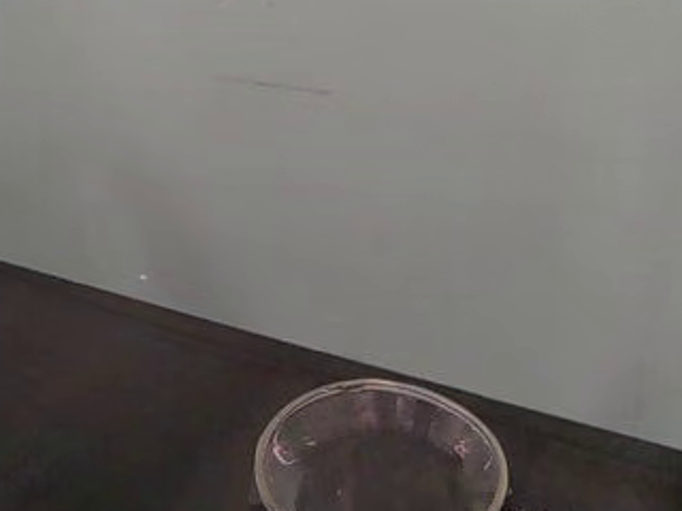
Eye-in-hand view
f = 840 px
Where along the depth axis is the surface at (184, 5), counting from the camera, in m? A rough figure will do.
It's roughly 0.77m from the lens.
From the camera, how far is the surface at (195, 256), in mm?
It's 943mm away.
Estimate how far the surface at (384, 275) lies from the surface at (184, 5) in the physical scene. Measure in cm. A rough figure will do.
roughly 33cm
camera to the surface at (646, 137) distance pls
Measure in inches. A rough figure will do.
Looks like 26in.
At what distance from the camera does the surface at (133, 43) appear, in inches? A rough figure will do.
The camera is 32in from the surface at (133, 43).
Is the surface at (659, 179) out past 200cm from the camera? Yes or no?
No.
